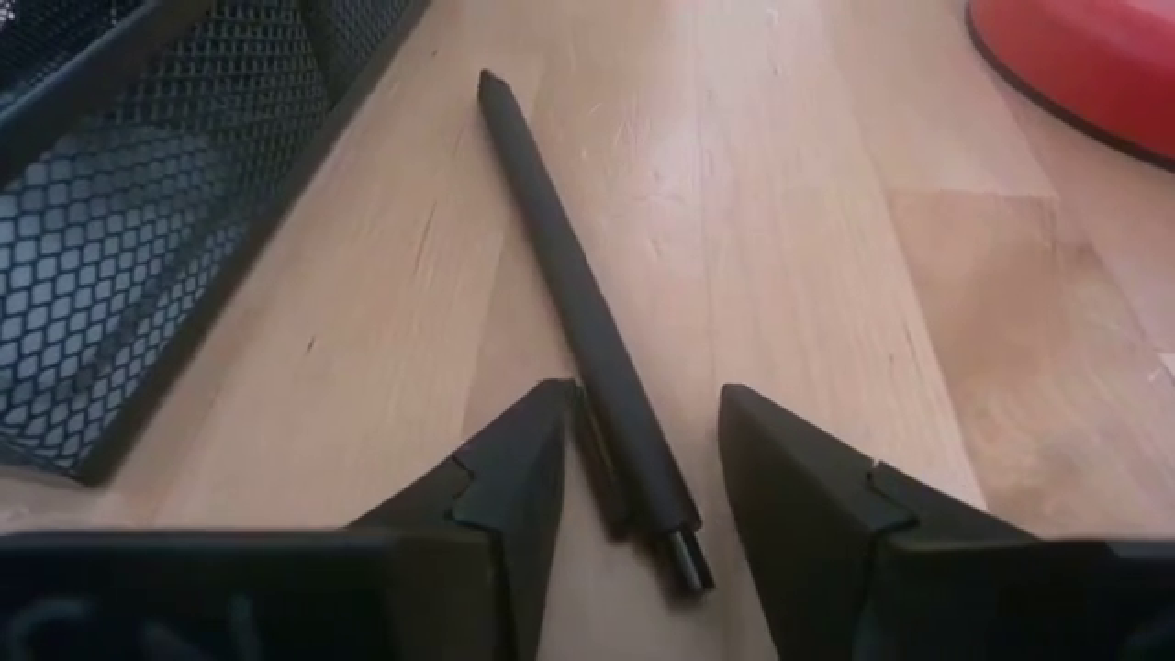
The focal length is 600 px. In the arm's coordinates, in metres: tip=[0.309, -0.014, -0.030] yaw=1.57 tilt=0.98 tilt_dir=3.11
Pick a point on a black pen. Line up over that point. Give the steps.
Black pen: at (634, 469)
Going straight down, the gripper lands at: (645, 431)
Offset right in the image ≈ -0.004 m
Offset up in the image ≈ -0.012 m
Image right, in the arm's axes = (cos(yaw), sin(yaw)) = (cos(1.57), sin(1.57)) = (0.001, 1.000)
Image up, in the arm's axes = (-sin(yaw), cos(yaw)) = (-1.000, 0.001)
Move = offset right × image right + offset up × image up = -0.004 × (0.001, 1.000) + (-0.012) × (-1.000, 0.001) = (0.012, -0.004) m
New position = tip + move = (0.309, -0.014) + (0.012, -0.004) = (0.321, -0.018) m
Length of the move = √(0.012² + (-0.004)²) = 0.013 m
Lined up already (within 0.02 m)? 0.013 < 0.02, so yes
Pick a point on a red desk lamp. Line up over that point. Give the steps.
Red desk lamp: at (1084, 52)
Going straight down, the gripper lands at: (645, 431)
Offset right in the image ≈ 0.121 m
Offset up in the image ≈ 0.104 m
Image right, in the arm's axes = (cos(yaw), sin(yaw)) = (cos(1.57), sin(1.57)) = (0.001, 1.000)
Image up, in the arm's axes = (-sin(yaw), cos(yaw)) = (-1.000, 0.001)
Move = offset right × image right + offset up × image up = 0.121 × (0.001, 1.000) + 0.104 × (-1.000, 0.001) = (-0.104, 0.121) m
New position = tip + move = (0.309, -0.014) + (-0.104, 0.121) = (0.205, 0.107) m
Length of the move = √((-0.104)² + 0.121²) = 0.160 m
Lined up already (within 0.02 m)? 0.160 ≥ 0.02, so no
